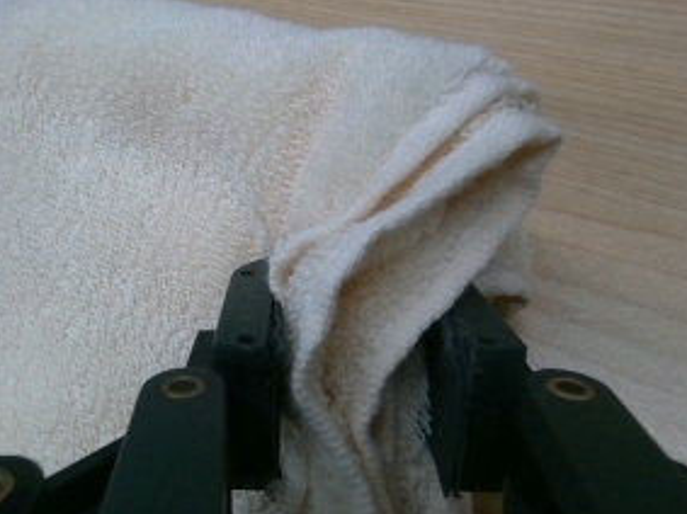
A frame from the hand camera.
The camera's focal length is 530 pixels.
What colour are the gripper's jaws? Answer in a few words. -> Black or very dark
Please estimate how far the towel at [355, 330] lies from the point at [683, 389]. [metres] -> The distance is about 0.067 meters.
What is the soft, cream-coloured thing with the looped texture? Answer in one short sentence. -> It is a terry cloth towel.
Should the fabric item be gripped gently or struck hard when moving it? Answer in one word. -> Gently
